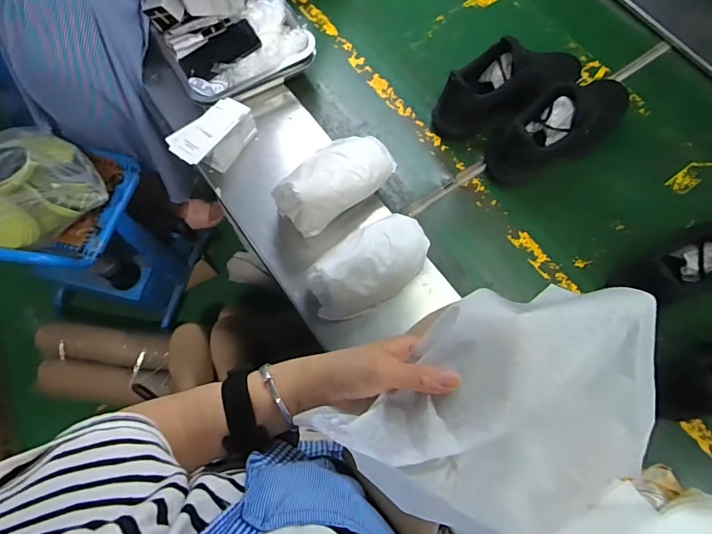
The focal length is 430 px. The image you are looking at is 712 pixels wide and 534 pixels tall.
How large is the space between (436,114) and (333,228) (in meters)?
0.312

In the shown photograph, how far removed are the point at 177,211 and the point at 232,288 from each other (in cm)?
31.5

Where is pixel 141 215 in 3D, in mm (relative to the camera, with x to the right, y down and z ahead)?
(-698, -168, 1410)

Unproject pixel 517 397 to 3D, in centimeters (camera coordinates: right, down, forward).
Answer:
(12.7, 10.3, 33.4)

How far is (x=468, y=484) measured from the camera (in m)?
0.329

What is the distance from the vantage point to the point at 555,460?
1.309ft

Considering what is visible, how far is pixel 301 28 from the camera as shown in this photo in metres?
0.828

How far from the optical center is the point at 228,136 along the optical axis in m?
0.773

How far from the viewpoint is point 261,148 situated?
2.732 feet

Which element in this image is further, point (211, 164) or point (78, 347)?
point (78, 347)

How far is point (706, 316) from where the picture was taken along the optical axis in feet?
2.196

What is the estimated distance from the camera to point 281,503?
0.234 meters

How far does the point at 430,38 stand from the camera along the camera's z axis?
0.961 m

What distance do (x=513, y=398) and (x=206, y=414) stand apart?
0.799ft

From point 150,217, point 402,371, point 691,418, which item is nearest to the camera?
point 402,371

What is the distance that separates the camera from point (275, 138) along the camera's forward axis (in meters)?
0.838

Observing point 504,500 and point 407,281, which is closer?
point 504,500

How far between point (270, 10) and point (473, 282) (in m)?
0.667

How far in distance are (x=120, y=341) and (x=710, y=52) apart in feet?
5.667

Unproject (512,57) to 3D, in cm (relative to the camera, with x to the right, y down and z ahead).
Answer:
(28.6, -38.3, 77.3)

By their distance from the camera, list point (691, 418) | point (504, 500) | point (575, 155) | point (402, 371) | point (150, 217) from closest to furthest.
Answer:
point (402, 371) → point (504, 500) → point (691, 418) → point (575, 155) → point (150, 217)

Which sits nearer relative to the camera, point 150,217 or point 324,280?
point 324,280

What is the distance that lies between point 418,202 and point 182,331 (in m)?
0.665
